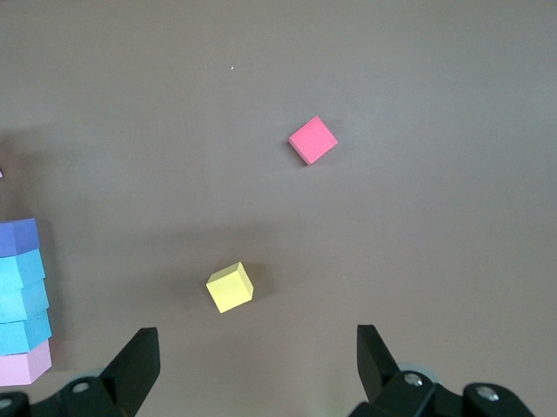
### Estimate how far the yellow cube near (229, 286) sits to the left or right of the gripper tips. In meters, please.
left 0.076

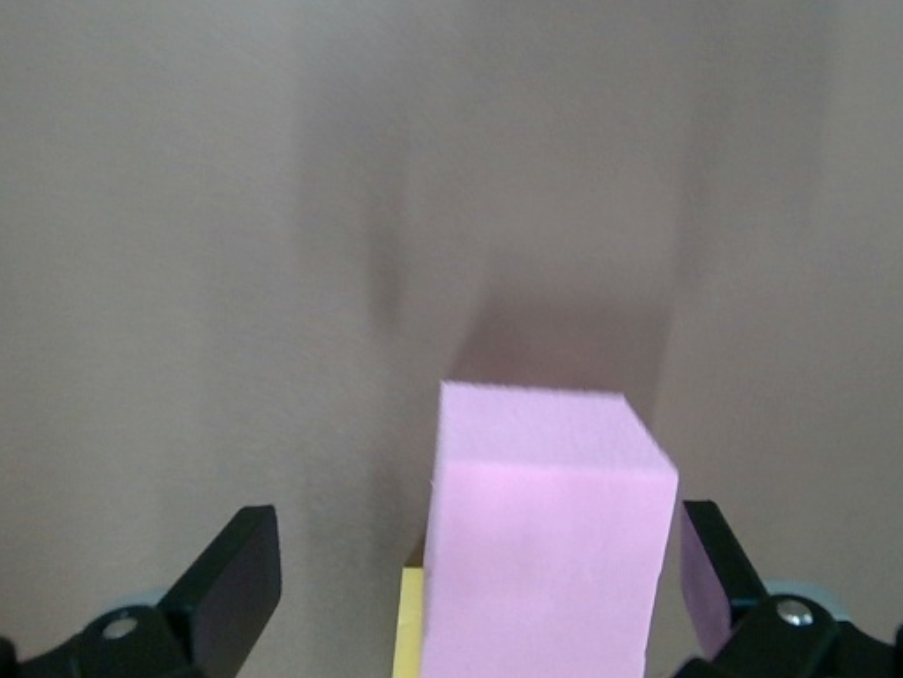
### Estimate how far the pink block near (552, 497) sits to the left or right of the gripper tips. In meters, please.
right 0.018

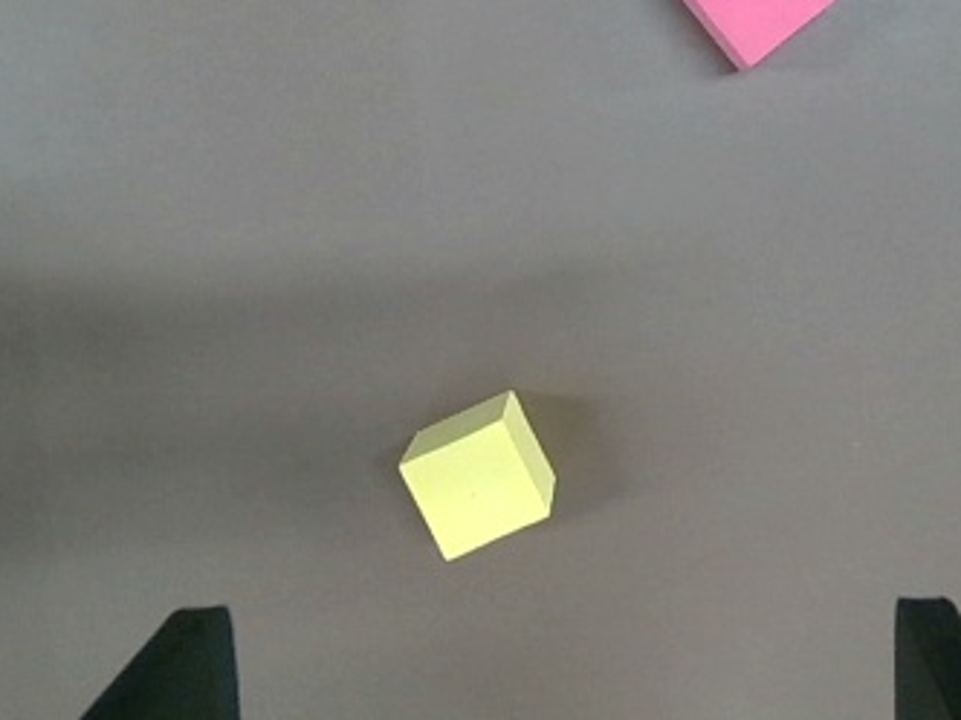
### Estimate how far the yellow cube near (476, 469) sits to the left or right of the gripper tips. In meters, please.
left 0.073

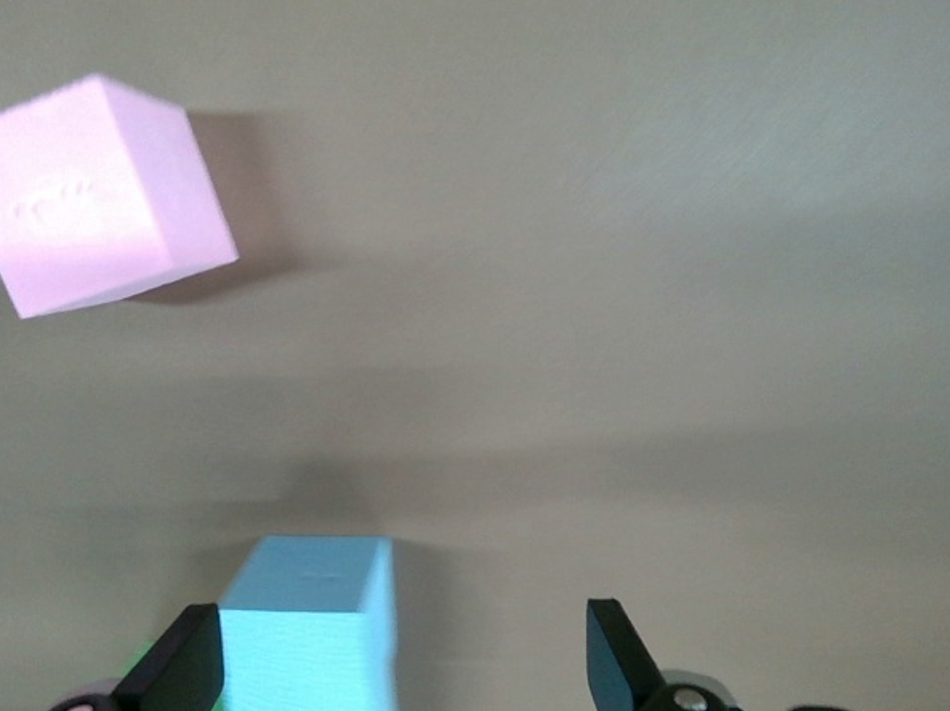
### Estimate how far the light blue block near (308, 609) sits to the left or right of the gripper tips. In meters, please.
left 0.040

